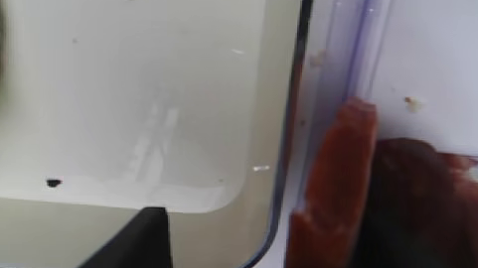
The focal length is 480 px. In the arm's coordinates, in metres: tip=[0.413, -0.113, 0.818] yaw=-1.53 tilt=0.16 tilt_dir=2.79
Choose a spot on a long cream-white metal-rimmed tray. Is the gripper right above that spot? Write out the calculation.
Long cream-white metal-rimmed tray: pixel (148, 4)
Spot straight below the gripper: (272, 141)
Offset right in the image ≈ -0.036 m
Offset up in the image ≈ 0.046 m
Image right, in the arm's axes = (cos(yaw), sin(yaw)) = (cos(-1.53), sin(-1.53)) = (0.041, -0.999)
Image up, in the arm's axes = (-sin(yaw), cos(yaw)) = (0.999, 0.041)
Move = offset right × image right + offset up × image up = -0.036 × (0.041, -0.999) + 0.046 × (0.999, 0.041) = (0.044, 0.038) m
Target = tip + move = (0.413, -0.113) + (0.044, 0.038) = (0.457, -0.075) m
Length of the move = √(0.044² + 0.038²) = 0.058 m
Lined up (within 0.02 m)? 0.058 ≥ 0.02, so no
